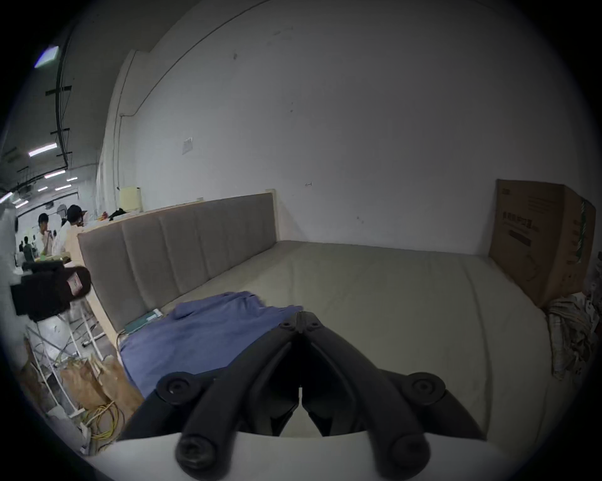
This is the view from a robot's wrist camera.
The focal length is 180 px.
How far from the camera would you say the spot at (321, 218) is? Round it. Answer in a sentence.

From the viewpoint of this photo, the spot at (321, 218) is 116 centimeters away.

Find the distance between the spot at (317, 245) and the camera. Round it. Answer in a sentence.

The spot at (317, 245) sits 114 centimeters from the camera.

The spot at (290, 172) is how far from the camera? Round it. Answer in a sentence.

The depth of the spot at (290, 172) is 115 centimeters.

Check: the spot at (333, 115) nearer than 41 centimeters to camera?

no

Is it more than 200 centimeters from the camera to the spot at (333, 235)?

no

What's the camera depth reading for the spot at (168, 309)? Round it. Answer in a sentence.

By my estimate, the spot at (168, 309) is 52 centimeters from the camera.

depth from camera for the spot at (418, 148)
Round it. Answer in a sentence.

In this image, the depth of the spot at (418, 148) is roughly 78 centimeters.

